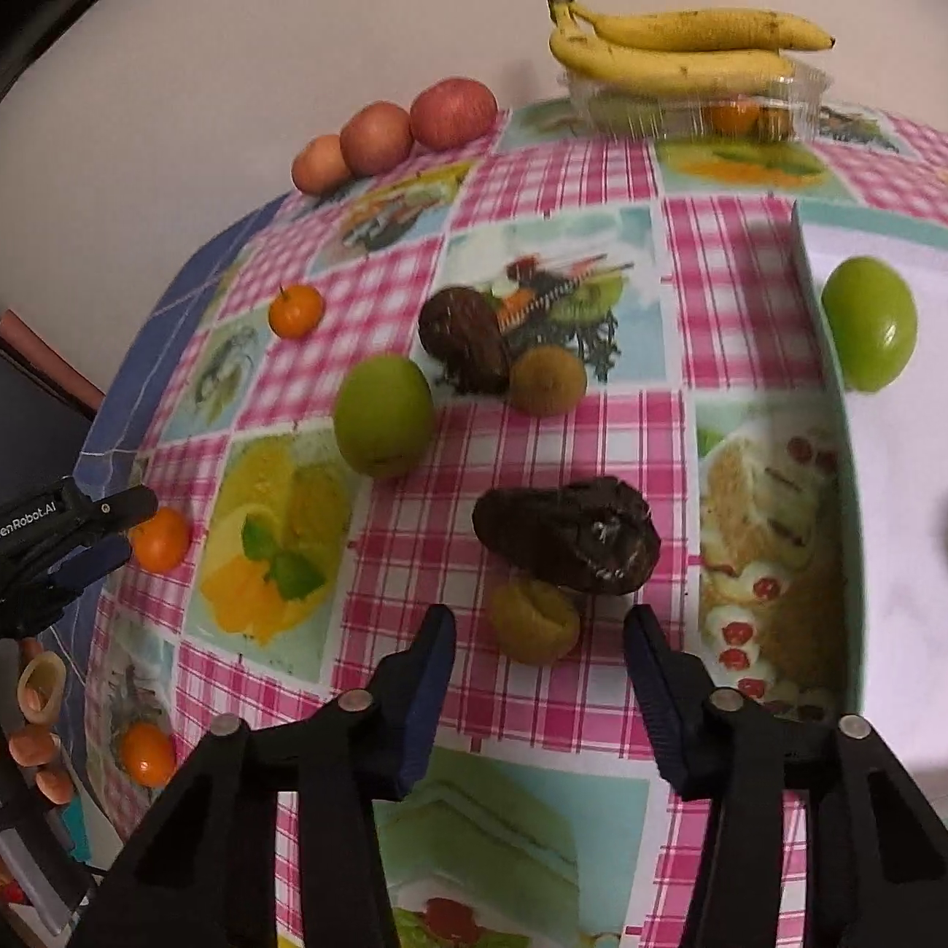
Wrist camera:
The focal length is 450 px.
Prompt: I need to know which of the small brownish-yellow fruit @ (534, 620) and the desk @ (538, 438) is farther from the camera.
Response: The desk

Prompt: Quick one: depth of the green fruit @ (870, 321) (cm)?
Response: 10.4 cm

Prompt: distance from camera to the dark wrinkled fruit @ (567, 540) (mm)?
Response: 107 mm

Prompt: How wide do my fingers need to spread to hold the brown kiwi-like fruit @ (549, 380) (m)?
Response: 0.026 m

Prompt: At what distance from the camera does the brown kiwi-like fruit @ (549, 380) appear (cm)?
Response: 14.3 cm

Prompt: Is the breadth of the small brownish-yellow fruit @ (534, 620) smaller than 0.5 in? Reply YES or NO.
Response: NO

